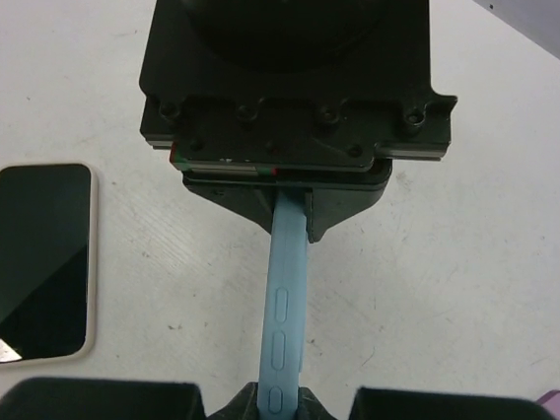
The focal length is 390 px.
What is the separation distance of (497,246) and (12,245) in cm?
38.0

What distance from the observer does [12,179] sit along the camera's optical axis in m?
0.27

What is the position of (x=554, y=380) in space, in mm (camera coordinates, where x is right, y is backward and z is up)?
(225, -317, -139)

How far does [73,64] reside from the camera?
12.01 inches

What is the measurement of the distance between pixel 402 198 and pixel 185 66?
264mm

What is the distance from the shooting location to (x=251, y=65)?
101 mm

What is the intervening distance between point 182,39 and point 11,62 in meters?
0.27

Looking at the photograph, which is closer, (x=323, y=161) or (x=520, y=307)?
(x=323, y=161)

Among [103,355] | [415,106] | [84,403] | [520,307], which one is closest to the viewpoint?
[84,403]

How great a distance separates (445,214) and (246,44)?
0.29 meters

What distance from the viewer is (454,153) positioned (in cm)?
35.2

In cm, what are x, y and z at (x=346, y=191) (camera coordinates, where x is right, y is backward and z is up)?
(2.1, -12.1, 0.6)

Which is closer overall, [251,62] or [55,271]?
[251,62]

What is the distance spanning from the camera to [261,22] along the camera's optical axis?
0.285 ft

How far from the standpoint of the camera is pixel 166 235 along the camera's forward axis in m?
0.29

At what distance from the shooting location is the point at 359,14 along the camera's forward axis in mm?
90

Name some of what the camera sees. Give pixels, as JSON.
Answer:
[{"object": "case", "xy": [285, 305]}]

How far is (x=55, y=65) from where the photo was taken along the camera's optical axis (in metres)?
0.30
